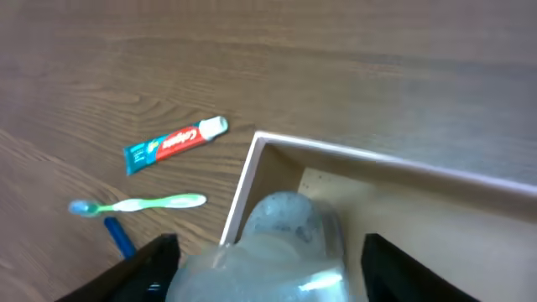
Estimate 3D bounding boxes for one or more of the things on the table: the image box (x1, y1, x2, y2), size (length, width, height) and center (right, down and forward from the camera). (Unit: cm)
- green toothbrush: [69, 193, 206, 217], [17.7, 2.0, 2.4], [-15.1, 6.1, 30.5] cm
- toothpaste tube: [123, 116, 228, 175], [14.8, 3.0, 2.0], [-10.9, -0.6, 30.7] cm

